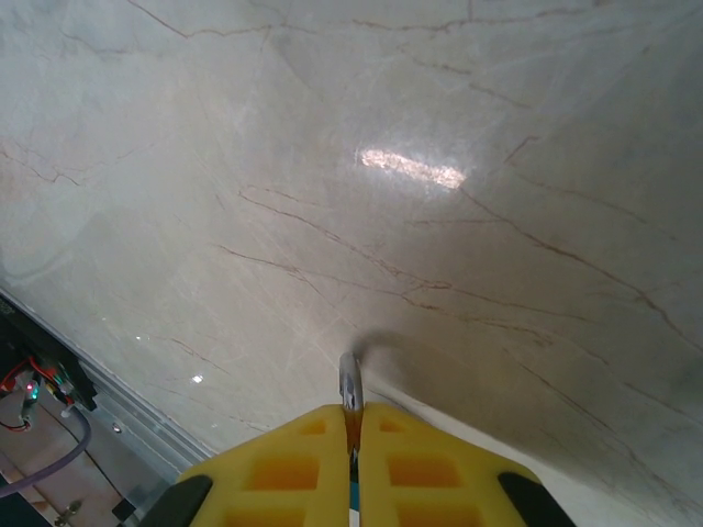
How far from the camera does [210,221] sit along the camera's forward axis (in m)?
0.107

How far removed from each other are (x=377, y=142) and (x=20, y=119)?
13.6 cm

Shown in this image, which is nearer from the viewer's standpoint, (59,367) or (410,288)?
(410,288)

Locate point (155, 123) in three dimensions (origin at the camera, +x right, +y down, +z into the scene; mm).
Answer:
(-44, -32, 98)

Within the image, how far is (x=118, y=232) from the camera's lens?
0.143 meters

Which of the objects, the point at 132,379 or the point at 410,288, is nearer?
the point at 410,288

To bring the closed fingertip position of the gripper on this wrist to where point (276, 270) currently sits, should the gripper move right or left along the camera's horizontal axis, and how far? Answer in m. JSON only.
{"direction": "left", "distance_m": 0.018}

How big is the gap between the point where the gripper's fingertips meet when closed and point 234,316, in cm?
5.3

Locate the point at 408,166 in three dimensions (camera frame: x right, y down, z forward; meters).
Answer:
(0.009, -0.015, 0.066)

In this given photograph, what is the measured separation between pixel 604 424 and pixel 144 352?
19.2 cm

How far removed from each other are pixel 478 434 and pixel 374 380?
0.026m

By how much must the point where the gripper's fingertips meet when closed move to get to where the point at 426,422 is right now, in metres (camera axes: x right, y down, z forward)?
(0.017, 0.001, 0.007)

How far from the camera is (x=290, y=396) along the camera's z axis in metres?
0.135

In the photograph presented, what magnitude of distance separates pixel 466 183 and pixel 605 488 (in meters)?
0.063

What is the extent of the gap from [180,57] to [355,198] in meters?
0.044

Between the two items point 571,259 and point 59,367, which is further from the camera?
point 59,367

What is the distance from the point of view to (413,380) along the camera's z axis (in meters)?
0.094

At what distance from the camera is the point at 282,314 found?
11.1cm

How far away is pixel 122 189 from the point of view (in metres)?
0.125

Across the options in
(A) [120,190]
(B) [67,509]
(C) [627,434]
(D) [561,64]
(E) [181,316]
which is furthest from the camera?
(B) [67,509]

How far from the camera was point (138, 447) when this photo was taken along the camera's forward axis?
0.335 m

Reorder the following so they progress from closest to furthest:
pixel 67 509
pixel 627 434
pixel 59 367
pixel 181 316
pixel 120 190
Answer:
pixel 627 434
pixel 120 190
pixel 181 316
pixel 59 367
pixel 67 509

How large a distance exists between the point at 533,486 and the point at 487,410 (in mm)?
26

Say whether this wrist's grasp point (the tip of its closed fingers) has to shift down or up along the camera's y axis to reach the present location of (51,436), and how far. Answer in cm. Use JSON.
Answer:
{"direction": "down", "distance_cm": 21.2}

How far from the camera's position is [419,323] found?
8.3cm

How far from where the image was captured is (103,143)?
116 mm

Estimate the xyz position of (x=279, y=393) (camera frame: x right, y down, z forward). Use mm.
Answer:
(-22, 42, 139)
